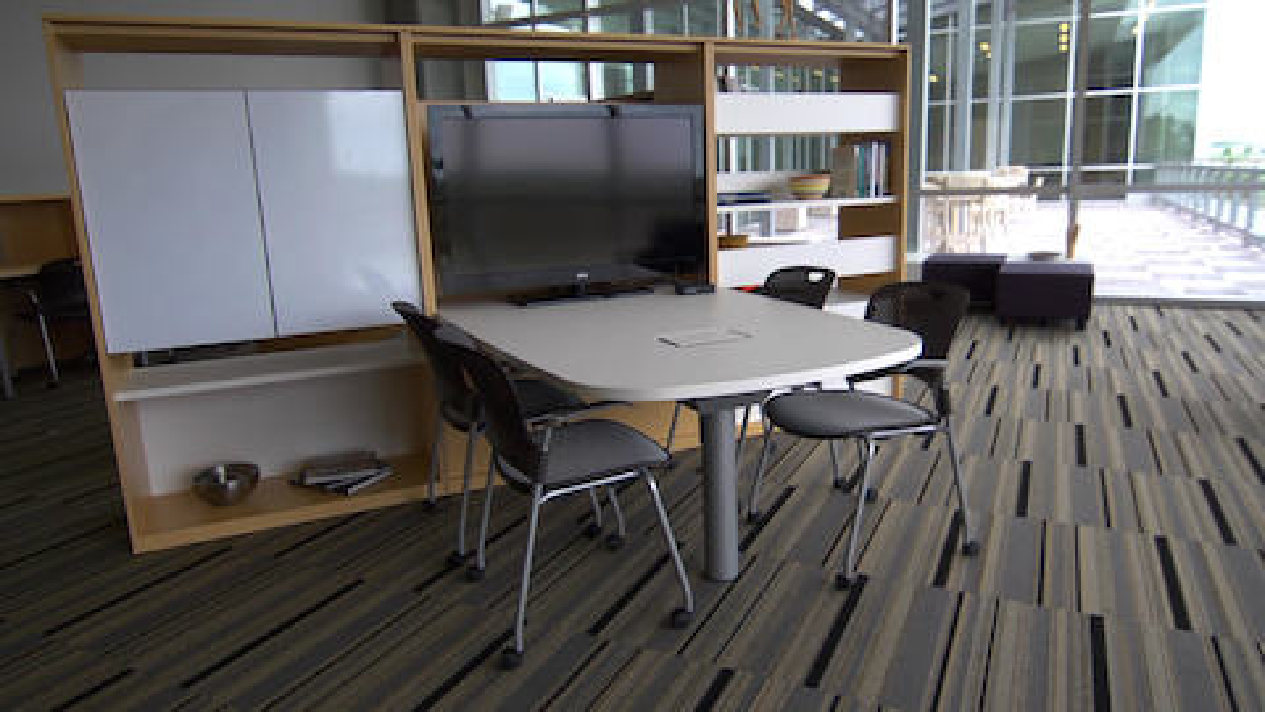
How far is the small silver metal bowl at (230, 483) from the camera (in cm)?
331.9
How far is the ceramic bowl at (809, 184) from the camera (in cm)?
410.9
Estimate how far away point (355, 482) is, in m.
3.457
